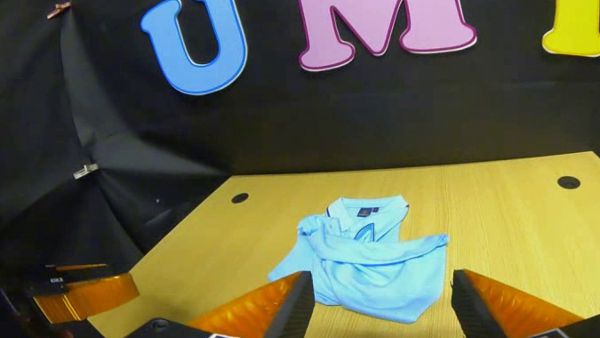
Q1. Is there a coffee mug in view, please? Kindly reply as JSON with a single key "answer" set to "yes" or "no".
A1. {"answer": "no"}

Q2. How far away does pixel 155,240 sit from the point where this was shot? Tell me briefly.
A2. It's about 36.1 inches away.

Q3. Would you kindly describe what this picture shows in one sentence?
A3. A partly folded light blue shirt lies on a wooden table in front of a black backdrop with large colourful letters, with orange and black gripper parts in the foreground.

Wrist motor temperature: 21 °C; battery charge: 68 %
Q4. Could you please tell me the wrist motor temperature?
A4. The wrist motor temperature is 21 °C.

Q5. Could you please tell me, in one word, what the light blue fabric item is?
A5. Shirt

